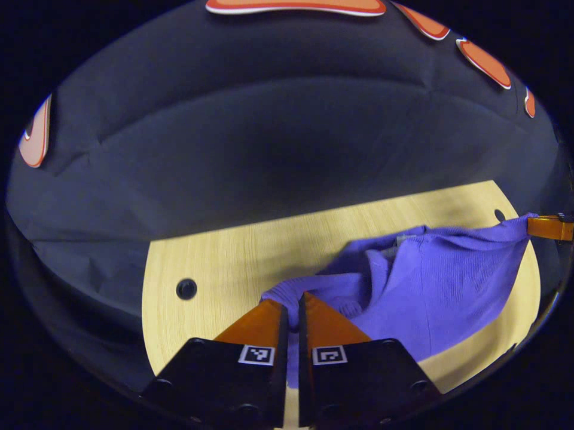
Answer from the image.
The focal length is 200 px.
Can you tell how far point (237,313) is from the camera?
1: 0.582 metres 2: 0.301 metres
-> 2
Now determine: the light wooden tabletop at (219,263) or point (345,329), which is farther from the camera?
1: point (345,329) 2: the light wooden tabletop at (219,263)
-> 2
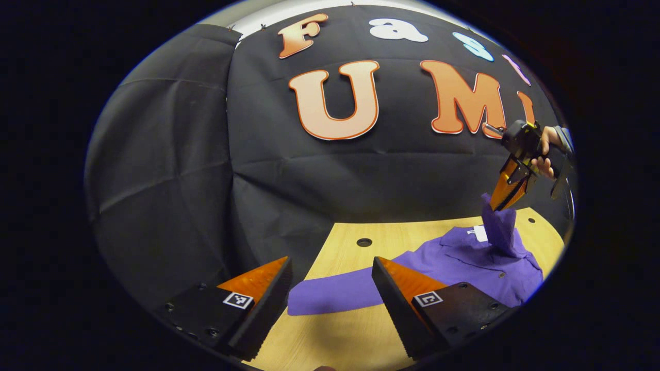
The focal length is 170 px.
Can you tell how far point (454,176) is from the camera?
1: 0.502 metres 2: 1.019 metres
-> 1
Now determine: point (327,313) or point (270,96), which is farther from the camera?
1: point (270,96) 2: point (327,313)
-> 1
